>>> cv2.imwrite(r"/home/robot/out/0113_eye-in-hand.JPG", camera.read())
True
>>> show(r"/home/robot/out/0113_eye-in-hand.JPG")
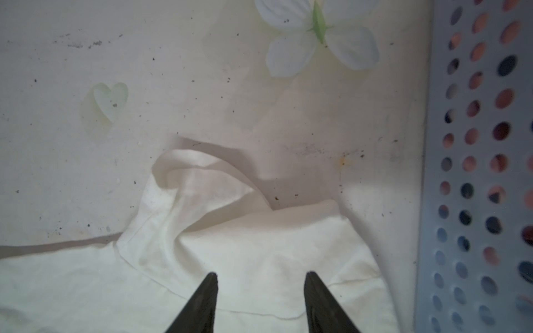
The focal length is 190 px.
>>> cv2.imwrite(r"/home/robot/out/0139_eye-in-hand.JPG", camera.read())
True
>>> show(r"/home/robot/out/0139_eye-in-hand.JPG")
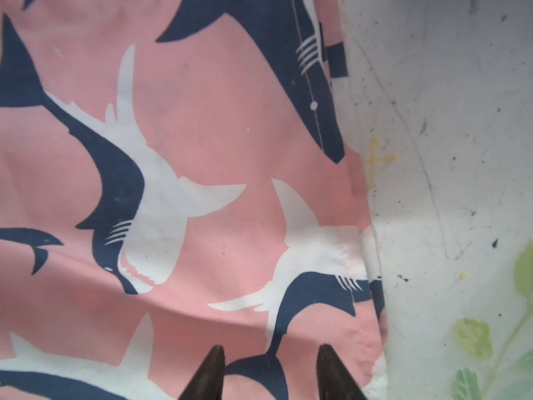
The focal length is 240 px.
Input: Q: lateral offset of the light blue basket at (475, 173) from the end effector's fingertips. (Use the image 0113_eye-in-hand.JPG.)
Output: right 120 millimeters
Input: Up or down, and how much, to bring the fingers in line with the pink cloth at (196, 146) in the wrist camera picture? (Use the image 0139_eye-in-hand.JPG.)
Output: up 64 millimeters
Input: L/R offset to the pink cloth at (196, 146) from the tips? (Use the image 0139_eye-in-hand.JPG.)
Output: left 40 millimeters
